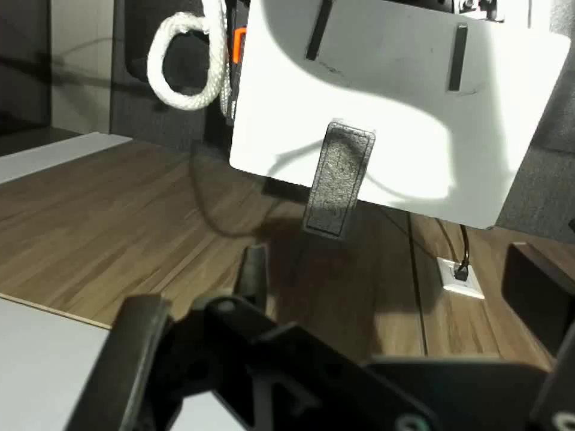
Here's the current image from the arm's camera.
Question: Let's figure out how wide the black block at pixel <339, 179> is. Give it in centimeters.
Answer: 4.8 cm

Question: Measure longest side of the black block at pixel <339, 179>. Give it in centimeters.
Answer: 11.9 cm

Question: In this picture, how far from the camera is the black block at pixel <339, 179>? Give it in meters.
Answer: 0.453 m

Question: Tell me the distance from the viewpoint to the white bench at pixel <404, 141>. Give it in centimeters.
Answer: 45.5 cm

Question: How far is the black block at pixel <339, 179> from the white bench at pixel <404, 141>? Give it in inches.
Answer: 3.1 in

